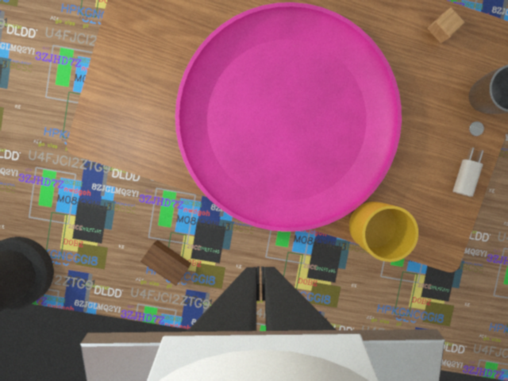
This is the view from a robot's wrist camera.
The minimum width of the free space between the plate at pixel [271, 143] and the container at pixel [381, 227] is 0.6 cm.
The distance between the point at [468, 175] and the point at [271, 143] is 25.3 cm.
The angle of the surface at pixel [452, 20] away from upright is 90 degrees.
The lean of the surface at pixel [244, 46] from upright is 67 degrees.
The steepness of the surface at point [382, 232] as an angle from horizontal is 0 degrees.
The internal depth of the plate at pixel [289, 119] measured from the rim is 2.3 cm.
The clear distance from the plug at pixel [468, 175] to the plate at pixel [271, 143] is 9.5 cm.
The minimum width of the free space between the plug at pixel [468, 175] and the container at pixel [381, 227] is 8.0 cm.
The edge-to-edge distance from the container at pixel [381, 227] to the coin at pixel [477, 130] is 14.2 cm.
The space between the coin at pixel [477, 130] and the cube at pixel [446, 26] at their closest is 11.0 cm.
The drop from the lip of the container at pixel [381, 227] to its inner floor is 5.6 cm.
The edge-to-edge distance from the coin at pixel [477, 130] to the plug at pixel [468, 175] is 1.7 cm.
